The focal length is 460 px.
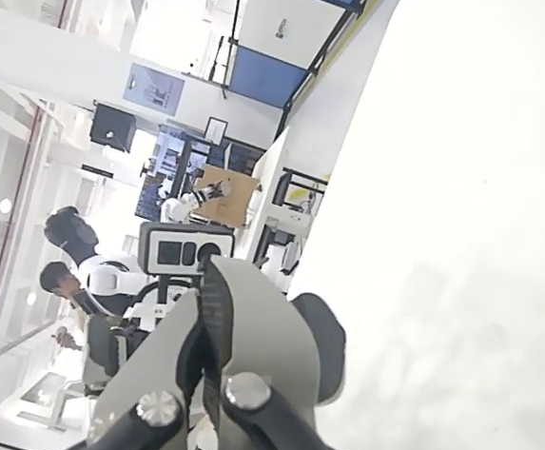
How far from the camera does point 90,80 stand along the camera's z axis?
4242 millimetres

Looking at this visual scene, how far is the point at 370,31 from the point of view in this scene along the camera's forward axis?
10.228 ft

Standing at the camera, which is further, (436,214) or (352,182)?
(352,182)

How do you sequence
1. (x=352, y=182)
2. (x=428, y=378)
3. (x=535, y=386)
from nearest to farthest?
(x=535, y=386)
(x=428, y=378)
(x=352, y=182)

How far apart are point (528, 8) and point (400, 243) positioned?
0.172 metres

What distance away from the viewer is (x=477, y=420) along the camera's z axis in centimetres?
22.1

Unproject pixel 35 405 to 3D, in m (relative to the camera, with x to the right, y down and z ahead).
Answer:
(-3.171, 2.437, 5.102)

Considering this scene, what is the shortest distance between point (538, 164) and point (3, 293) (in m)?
6.278

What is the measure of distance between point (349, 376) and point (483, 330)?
0.510 feet

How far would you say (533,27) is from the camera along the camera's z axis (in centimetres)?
32.3

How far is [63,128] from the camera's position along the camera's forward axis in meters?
5.619

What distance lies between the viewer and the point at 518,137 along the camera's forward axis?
0.291 metres

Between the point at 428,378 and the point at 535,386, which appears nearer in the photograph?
the point at 535,386

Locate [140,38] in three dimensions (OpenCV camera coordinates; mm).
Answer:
(-1710, -2332, 5790)

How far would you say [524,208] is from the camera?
26.0 cm

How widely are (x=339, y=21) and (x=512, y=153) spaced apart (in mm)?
3705

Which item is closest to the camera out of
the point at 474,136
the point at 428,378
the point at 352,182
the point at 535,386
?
the point at 535,386

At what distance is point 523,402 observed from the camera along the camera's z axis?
0.203 meters

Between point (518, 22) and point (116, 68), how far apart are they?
4.501m

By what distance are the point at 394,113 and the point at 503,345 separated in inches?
12.90

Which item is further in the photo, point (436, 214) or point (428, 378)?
point (436, 214)

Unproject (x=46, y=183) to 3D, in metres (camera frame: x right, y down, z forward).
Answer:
(-3.024, -0.548, 5.574)

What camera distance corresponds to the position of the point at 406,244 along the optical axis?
0.373m
